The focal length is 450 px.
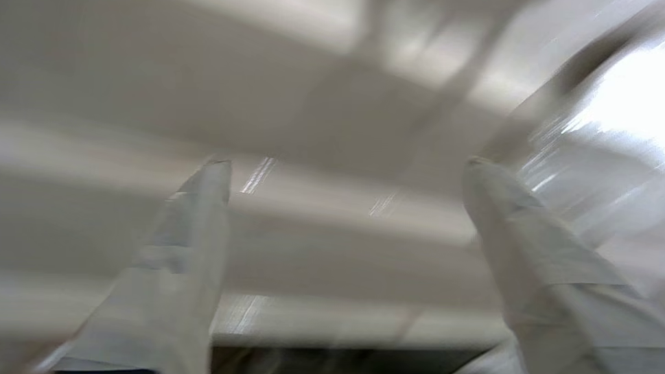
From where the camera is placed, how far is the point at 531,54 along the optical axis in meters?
0.358

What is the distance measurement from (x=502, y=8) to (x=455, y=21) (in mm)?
33

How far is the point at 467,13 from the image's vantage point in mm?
319

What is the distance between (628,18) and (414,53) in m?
0.166

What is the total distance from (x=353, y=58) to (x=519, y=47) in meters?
0.129

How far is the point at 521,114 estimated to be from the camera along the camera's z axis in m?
0.397

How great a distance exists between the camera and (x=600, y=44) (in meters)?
0.362

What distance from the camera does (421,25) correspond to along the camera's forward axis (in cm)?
32.0

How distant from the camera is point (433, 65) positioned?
0.348 metres

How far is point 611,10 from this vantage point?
34.1 centimetres

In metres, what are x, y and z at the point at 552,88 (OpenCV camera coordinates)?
(0.182, -0.082, 0.381)

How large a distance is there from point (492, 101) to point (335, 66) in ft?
0.472

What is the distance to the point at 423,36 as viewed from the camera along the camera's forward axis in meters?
0.327

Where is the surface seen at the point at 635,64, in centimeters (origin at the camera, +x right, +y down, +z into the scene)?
(23.1, -9.3, 35.1)

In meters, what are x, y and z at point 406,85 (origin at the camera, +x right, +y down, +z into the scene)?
(0.057, -0.079, 0.351)

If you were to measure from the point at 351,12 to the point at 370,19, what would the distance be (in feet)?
0.051

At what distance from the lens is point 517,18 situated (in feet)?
1.082
